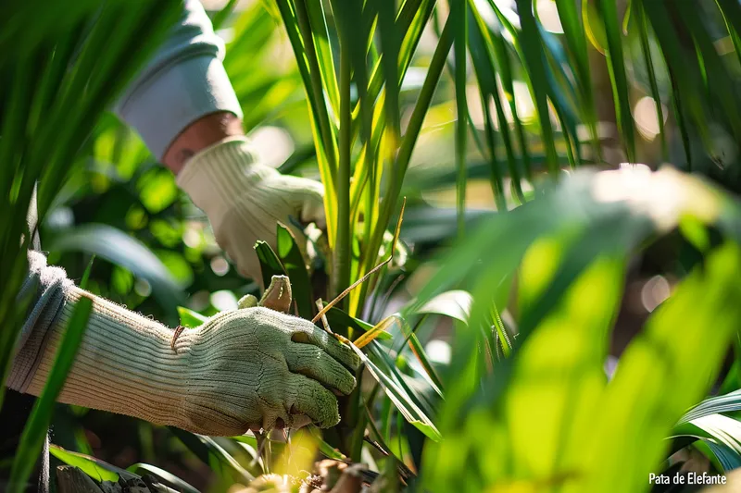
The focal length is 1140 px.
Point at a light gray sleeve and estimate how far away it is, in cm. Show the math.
Pixel: (38, 315)
Edges: (19, 391), (45, 258)
Apparent size = sqrt((45 - 19)**2 + (391 - 258)**2) = 136 px
Actual size ~ 9.6 cm
Depth = focal length * actual size / apparent size = 1140 * 9.6 / 136 = 80.5 cm
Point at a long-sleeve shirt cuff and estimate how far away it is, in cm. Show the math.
Pixel: (179, 101)
Edges: (131, 126), (226, 74)
Apparent size = sqrt((226 - 131)**2 + (126 - 74)**2) = 108 px
Actual size ~ 10.2 cm
Depth = focal length * actual size / apparent size = 1140 * 10.2 / 108 = 107.7 cm
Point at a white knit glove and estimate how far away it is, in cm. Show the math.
Pixel: (203, 370)
Edges: (19, 356), (353, 381)
Apparent size = sqrt((353 - 19)**2 + (381 - 356)**2) = 335 px
Actual size ~ 24.1 cm
Depth = focal length * actual size / apparent size = 1140 * 24.1 / 335 = 82.0 cm
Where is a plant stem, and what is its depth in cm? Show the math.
Pixel: (343, 181)
Edges: (339, 292), (345, 43)
Apparent size = sqrt((345 - 339)**2 + (292 - 43)**2) = 249 px
Actual size ~ 19.1 cm
Depth = focal length * actual size / apparent size = 1140 * 19.1 / 249 = 87.4 cm
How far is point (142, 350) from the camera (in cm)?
83.4
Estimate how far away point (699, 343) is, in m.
0.518
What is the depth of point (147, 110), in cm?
109.8
